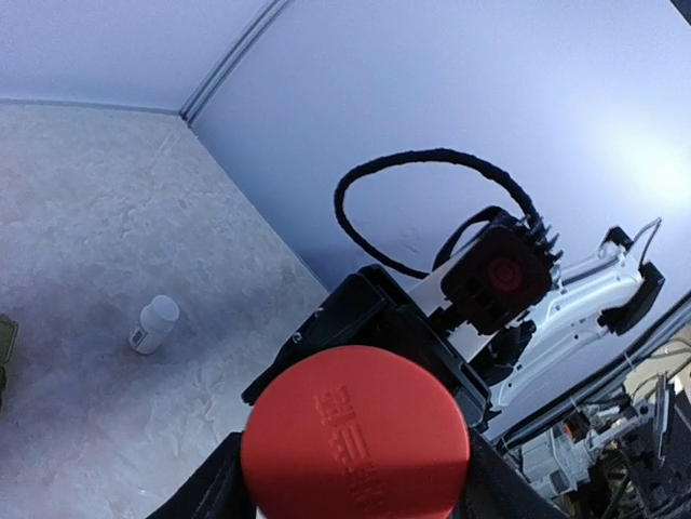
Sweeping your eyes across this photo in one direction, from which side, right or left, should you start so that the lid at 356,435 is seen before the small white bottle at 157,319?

Right.

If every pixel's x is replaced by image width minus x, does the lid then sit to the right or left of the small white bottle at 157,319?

Left.

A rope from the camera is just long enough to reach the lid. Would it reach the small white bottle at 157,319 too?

No.

